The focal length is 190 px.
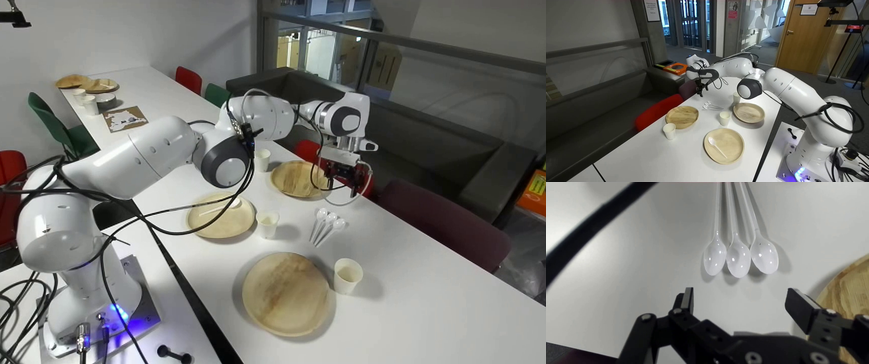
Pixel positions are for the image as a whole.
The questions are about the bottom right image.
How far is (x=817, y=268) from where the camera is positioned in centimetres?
27.3

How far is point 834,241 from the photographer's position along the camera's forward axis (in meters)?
0.264

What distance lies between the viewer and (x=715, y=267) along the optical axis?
294 mm

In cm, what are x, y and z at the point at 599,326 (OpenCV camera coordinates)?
(-21.1, 10.3, 35.9)

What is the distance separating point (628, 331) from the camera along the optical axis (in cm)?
34.9

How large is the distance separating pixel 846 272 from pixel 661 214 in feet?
0.950

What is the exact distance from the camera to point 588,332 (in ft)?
1.199

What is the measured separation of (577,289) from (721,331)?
370 millimetres

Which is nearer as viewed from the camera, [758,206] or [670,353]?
[758,206]

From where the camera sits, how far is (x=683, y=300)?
0.431 feet

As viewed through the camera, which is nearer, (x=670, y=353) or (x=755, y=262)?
(x=755, y=262)

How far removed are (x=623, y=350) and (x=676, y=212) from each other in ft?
0.841

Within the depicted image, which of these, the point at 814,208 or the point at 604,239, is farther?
the point at 604,239

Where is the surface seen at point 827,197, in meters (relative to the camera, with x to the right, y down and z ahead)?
(0.166, -0.107, 0.259)

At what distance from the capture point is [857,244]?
0.852 ft

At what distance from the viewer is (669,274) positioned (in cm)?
31.7

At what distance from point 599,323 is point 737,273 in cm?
28.2

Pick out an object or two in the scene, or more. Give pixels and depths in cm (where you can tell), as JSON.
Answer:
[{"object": "wooden plate", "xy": [855, 288], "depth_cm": 25.7}, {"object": "black cable", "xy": [591, 227]}]
